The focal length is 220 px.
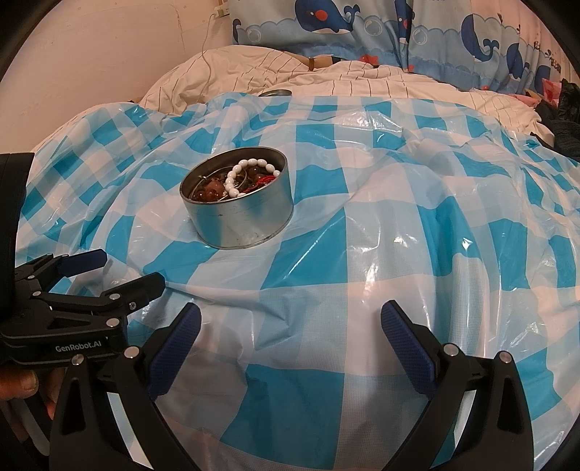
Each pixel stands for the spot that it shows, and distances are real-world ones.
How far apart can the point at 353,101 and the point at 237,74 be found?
504 mm

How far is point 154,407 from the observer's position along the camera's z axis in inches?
1.55

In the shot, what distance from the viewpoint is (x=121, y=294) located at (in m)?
0.096

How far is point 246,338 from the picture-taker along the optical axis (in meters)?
0.127

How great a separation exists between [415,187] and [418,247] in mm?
56

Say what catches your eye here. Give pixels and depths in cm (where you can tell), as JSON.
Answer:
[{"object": "striped cream quilt", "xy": [326, 79], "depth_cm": 57.5}, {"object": "wall", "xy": [108, 54]}, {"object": "small grey lid", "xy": [275, 92], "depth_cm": 54.4}]

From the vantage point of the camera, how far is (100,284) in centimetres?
17.3

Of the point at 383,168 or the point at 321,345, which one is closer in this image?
the point at 321,345

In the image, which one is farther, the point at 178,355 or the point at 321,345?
the point at 321,345

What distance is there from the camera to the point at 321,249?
13.5 cm

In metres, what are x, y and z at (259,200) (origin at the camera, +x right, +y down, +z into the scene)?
(-0.023, -0.031, 0.157)

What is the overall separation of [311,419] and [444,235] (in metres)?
0.136

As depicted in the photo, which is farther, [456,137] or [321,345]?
[456,137]

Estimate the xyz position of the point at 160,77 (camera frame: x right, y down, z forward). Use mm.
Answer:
(-565, -714, 633)

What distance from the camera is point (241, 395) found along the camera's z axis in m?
0.101

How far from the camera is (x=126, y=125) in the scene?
0.338 metres

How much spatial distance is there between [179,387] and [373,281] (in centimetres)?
13.7

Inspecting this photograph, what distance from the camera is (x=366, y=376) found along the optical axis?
9.9cm
